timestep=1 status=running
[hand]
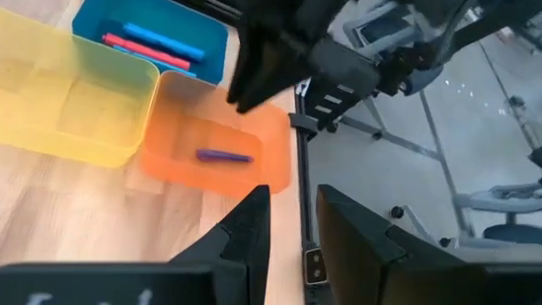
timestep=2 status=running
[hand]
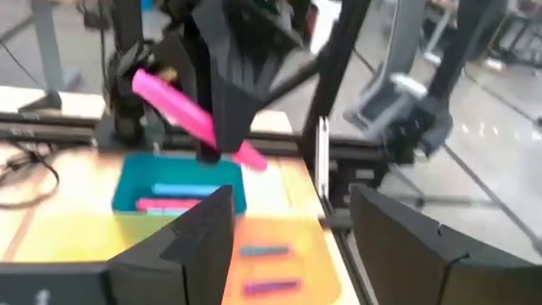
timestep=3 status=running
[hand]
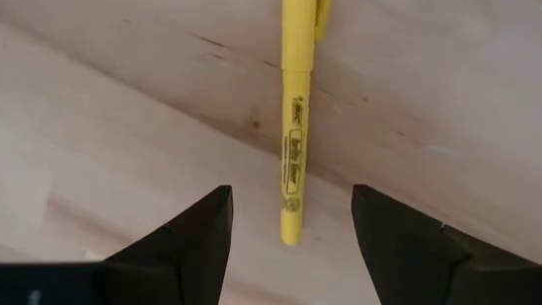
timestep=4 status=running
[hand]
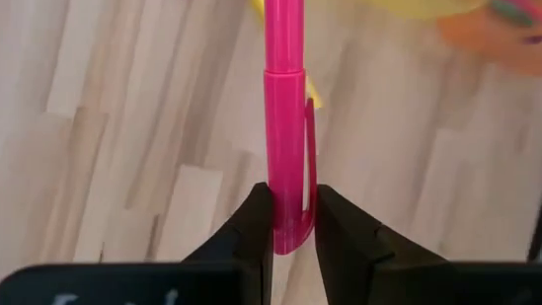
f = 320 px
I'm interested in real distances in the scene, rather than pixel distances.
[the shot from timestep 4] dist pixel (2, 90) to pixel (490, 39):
502 mm
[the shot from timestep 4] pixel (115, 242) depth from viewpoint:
289 mm
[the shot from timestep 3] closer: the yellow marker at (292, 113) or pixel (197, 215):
pixel (197, 215)
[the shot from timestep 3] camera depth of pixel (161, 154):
142 mm
